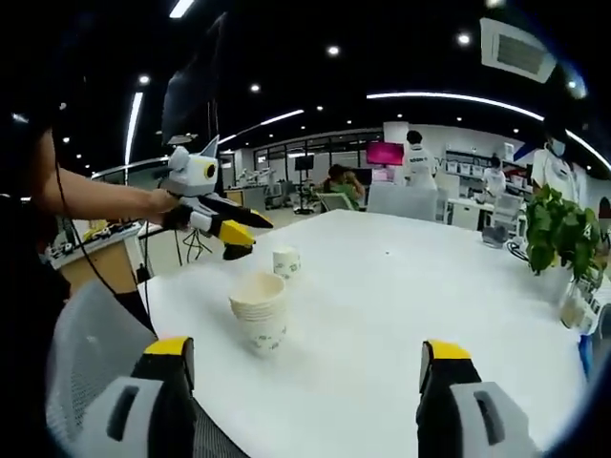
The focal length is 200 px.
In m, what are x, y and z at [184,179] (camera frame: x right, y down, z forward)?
(-0.180, -0.097, 0.249)

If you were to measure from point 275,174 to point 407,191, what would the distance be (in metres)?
5.021

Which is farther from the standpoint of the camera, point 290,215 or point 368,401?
point 290,215

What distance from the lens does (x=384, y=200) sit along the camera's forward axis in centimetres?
116.8

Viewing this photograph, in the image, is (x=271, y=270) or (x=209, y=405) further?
(x=271, y=270)

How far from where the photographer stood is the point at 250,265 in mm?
557

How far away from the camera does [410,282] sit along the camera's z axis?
42.4 cm

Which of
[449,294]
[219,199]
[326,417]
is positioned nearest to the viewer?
[326,417]

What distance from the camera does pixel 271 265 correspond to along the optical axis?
1.805 feet

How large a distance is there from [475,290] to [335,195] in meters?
1.709

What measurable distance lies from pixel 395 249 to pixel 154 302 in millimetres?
718

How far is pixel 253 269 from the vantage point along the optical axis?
0.531m

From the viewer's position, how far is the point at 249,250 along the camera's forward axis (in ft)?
2.116

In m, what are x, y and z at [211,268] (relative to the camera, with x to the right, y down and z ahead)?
(-0.278, 0.069, 0.544)

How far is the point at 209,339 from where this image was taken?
0.281 metres

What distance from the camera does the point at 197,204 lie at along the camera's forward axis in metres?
0.262

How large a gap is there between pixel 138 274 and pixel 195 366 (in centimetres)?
212.4

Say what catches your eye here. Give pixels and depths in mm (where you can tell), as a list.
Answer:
- white table (382, 305): 356 mm
- potted plant (563, 229)
- grey mesh chair (86, 353)
